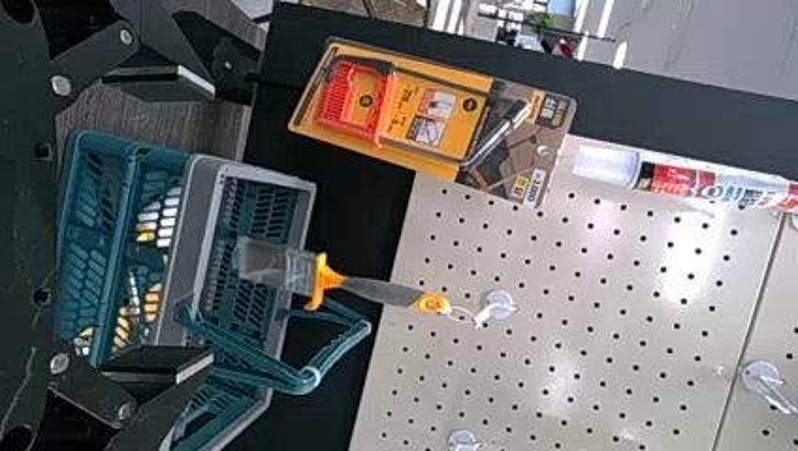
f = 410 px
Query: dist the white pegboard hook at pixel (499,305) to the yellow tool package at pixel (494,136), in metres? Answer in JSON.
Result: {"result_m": 0.203}
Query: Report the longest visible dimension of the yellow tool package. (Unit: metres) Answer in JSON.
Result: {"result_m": 0.272}
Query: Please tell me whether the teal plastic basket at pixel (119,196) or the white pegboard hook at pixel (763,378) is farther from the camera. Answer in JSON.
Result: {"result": "white pegboard hook"}
